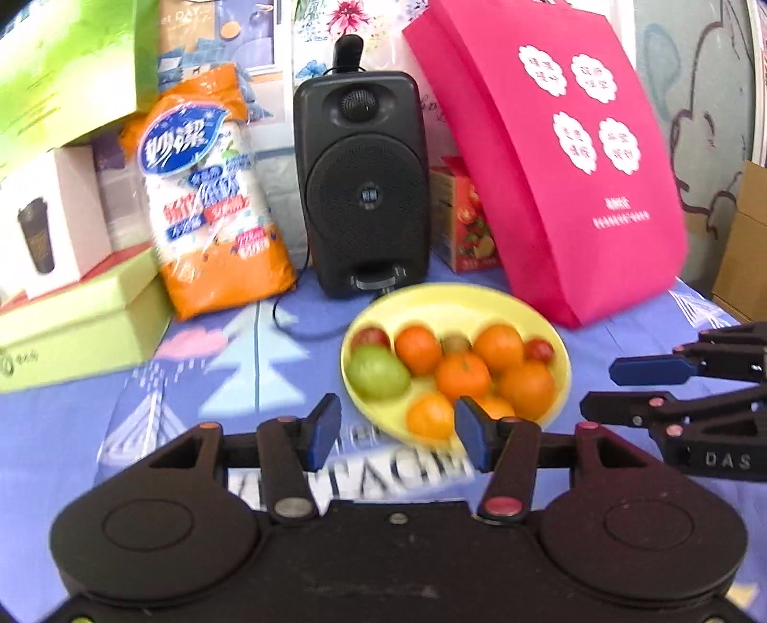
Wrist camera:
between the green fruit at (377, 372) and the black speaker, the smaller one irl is the green fruit.
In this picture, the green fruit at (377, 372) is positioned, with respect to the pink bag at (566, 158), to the left.
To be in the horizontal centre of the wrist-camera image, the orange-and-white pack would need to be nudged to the right.
